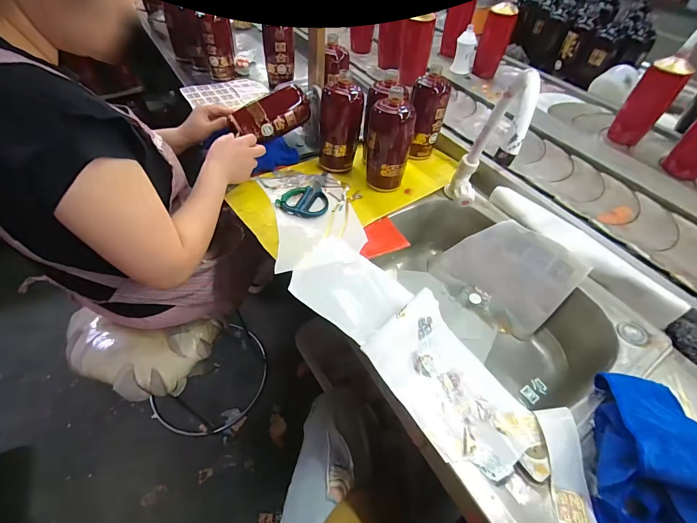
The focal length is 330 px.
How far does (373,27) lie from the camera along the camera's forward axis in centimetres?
113.8

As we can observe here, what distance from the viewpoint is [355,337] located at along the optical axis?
1.552 ft

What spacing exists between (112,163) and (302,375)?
0.91 m

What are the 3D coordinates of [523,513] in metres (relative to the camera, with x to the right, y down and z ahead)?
(0.191, 0.275, 0.361)

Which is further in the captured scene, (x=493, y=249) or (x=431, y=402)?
(x=493, y=249)

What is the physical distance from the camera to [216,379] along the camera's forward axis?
3.740ft

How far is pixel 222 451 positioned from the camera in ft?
3.29

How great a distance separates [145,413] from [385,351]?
978 mm

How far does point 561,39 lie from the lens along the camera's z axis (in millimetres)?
1036

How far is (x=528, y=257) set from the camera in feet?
2.06

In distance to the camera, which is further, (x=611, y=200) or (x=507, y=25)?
(x=507, y=25)

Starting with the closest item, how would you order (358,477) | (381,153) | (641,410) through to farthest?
(641,410) < (358,477) < (381,153)

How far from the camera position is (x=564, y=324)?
60.2 centimetres

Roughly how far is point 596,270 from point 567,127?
53.7 centimetres

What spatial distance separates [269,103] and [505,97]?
1.441 ft

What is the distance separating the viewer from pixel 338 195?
672 mm

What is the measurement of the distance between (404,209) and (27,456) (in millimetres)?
1236

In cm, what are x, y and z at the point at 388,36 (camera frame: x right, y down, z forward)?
(12.1, -68.9, 101.3)

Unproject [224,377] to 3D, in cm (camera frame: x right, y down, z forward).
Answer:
(-42.8, 40.1, 114.5)

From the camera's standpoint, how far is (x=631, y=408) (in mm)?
396

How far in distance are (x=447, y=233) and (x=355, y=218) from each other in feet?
0.76

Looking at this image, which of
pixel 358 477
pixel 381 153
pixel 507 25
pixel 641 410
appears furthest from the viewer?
pixel 507 25

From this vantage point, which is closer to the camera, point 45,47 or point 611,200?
point 45,47
